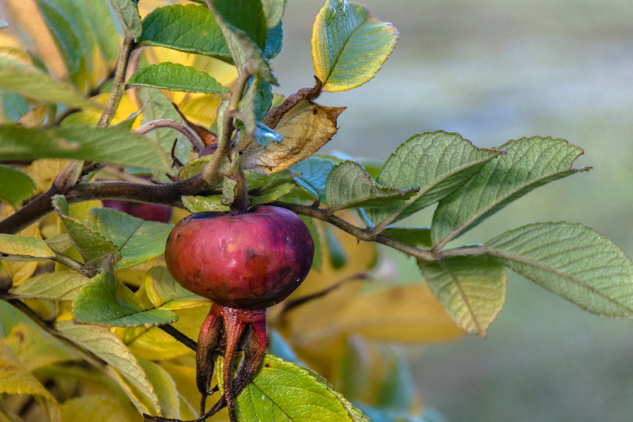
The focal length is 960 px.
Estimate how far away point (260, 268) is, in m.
0.155
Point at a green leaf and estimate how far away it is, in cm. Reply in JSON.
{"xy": [574, 266], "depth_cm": 18.3}
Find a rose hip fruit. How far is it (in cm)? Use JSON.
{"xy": [240, 256], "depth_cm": 15.4}
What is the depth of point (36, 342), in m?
0.200
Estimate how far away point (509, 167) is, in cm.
17.9
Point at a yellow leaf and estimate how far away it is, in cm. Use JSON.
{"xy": [295, 137], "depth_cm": 15.8}
